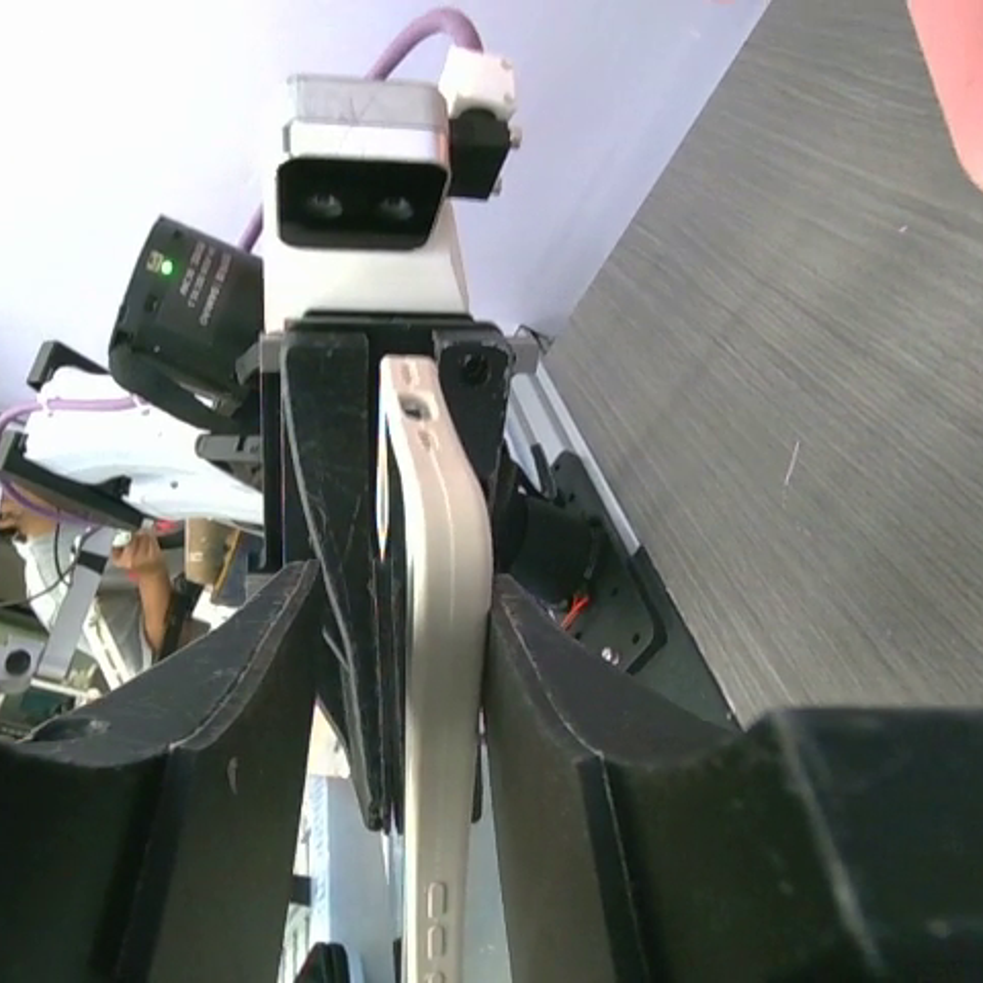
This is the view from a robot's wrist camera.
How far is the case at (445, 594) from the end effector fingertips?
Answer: 0.035 meters
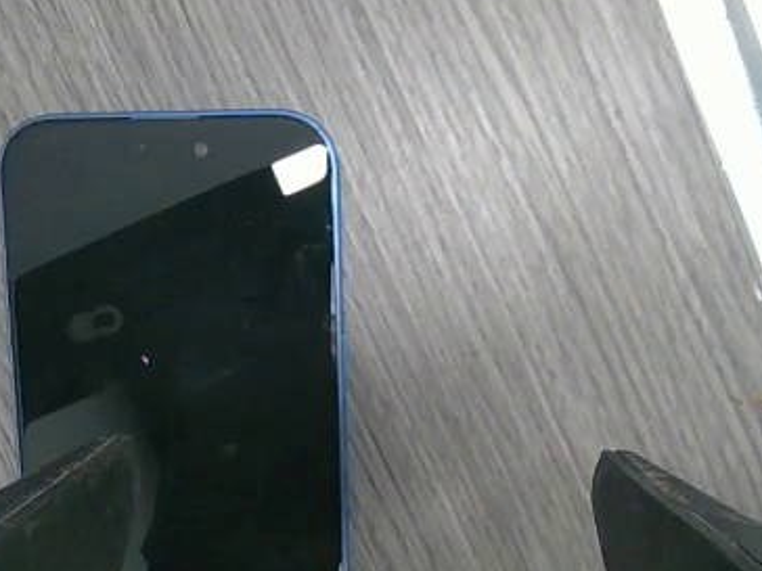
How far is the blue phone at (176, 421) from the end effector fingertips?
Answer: 0.055 meters
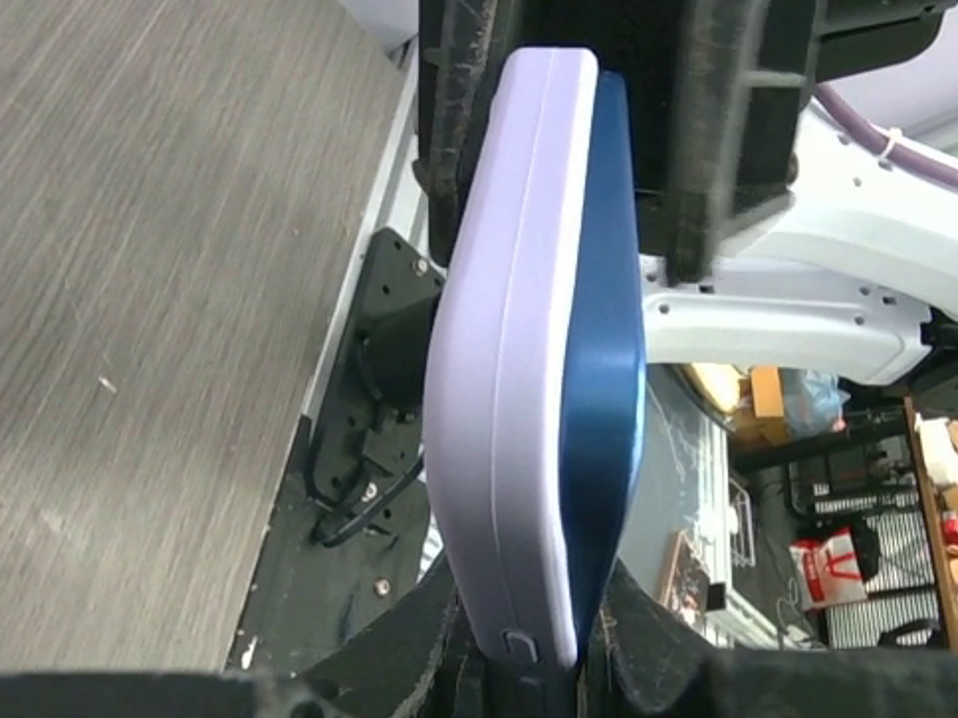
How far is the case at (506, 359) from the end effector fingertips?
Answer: 0.088 meters
